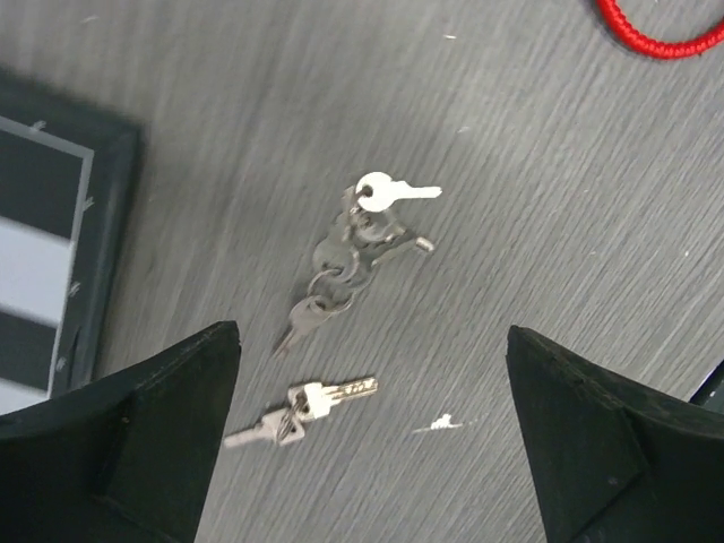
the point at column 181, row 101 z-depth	0.184 meters
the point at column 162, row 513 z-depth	0.099 meters
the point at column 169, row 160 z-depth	0.192 meters
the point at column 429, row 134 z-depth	0.184 meters
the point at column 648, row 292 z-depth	0.204 meters
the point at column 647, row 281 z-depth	0.202 meters
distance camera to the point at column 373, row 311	0.212 meters
